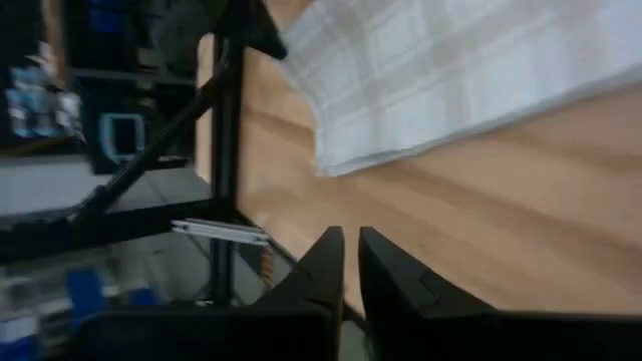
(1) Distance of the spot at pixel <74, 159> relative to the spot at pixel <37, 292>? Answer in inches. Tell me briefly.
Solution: Approximately 62.2 in.
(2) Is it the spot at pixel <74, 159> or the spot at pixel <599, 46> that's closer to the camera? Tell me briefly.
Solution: The spot at pixel <599, 46> is in front.
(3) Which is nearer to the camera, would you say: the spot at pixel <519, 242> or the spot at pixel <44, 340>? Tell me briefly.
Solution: Looks like the spot at pixel <519, 242>.
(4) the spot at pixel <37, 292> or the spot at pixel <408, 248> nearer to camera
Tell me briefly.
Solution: The spot at pixel <408, 248> is closer to the camera.
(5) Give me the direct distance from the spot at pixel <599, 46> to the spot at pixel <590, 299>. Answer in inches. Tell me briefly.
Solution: My estimate is 6.1 in.
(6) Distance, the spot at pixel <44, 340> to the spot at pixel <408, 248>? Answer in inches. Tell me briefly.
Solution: roughly 155.7 in
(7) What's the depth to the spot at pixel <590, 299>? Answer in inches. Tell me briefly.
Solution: 8.0 in or so.
